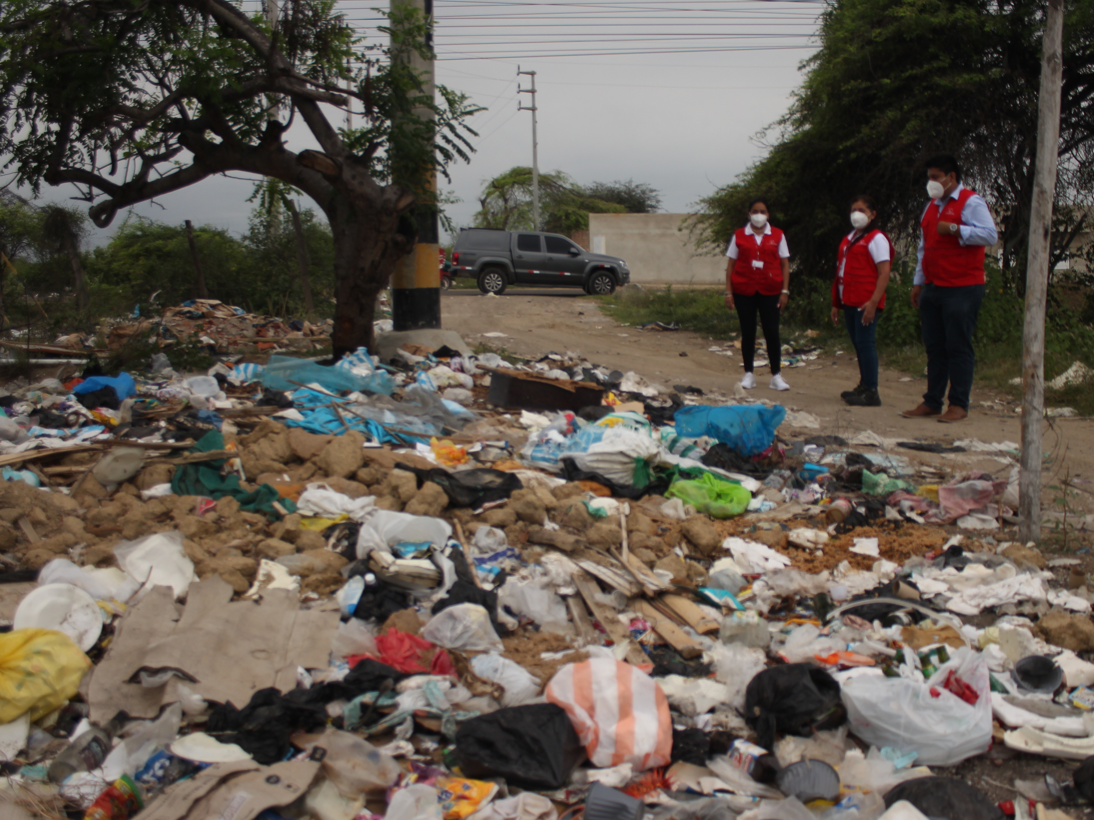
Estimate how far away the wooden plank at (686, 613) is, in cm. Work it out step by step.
Endpoints: (665, 593), (712, 631)
Actual size ≈ 22.1 cm
Size in the image = √((712 - 665)² + (631 - 593)²) = 60 px
Focal length ≈ 890 px
Distance = focal length × actual size / size in the image = 890 × 22.1 / 60 = 327.8 cm
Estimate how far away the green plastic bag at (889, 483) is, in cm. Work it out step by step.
Endpoints: (861, 477), (913, 488)
Actual size ≈ 27.8 cm
Size in the image = √((913 - 861)² + (488 - 477)²) = 53 px
Distance = focal length × actual size / size in the image = 890 × 27.8 / 53 = 466.8 cm
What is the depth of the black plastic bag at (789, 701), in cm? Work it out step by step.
Endpoints: (744, 715), (839, 684)
Actual size ≈ 28.2 cm
Size in the image = √((839 - 744)² + (715 - 684)²) = 100 px
Distance = focal length × actual size / size in the image = 890 × 28.2 / 100 = 251.0 cm
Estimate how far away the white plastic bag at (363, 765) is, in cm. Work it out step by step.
Endpoints: (316, 741), (388, 787)
Actual size ≈ 22.2 cm
Size in the image = √((388 - 316)² + (787 - 741)²) = 85 px
Distance = focal length × actual size / size in the image = 890 × 22.2 / 85 = 232.4 cm
